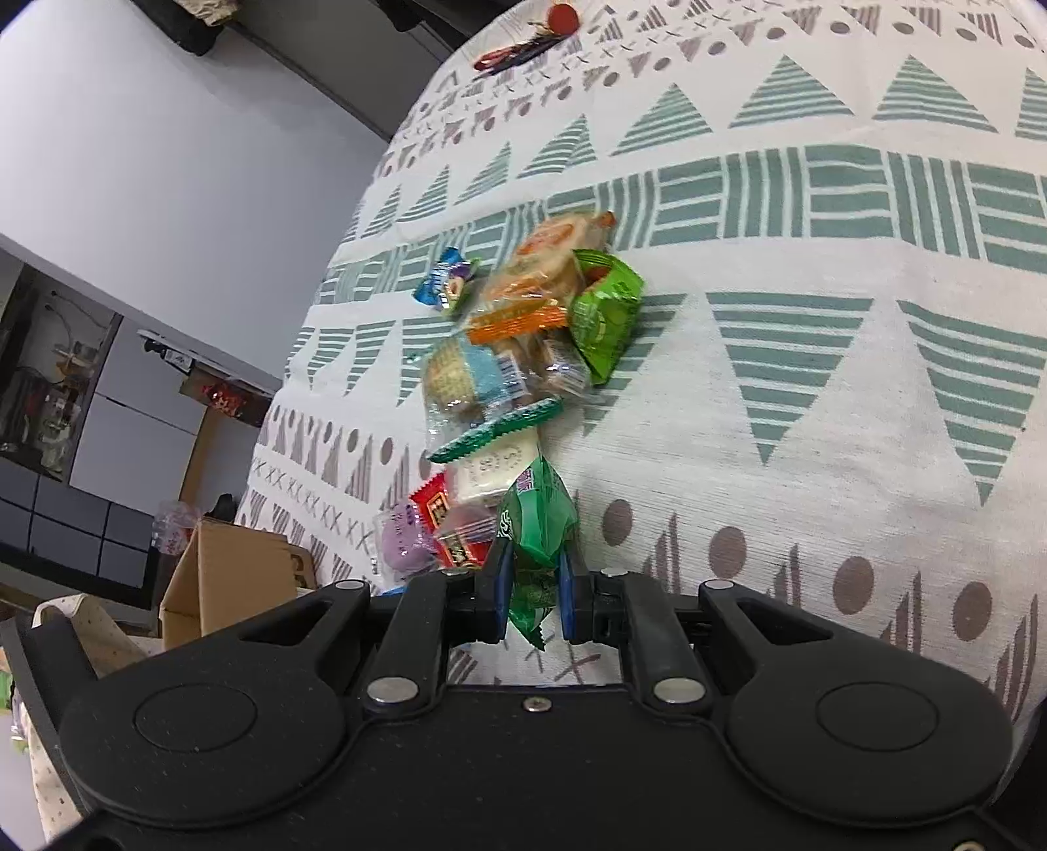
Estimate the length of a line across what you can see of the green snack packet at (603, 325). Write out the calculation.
True size: about 5.7 cm
Edge pixels: (598, 383), (610, 255)
Size in the image = sqrt((610 - 598)^2 + (383 - 255)^2) = 129 px
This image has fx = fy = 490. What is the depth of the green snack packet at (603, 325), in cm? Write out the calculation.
Distance from the camera = focal length * true size / size in the image = 490 * 5.7 / 129 = 21.7 cm
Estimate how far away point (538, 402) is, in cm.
20.5
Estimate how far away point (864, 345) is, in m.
0.146
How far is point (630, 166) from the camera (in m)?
0.256
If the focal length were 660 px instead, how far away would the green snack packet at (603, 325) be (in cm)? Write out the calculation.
Distance from the camera = focal length * true size / size in the image = 660 * 5.7 / 129 = 29.2 cm
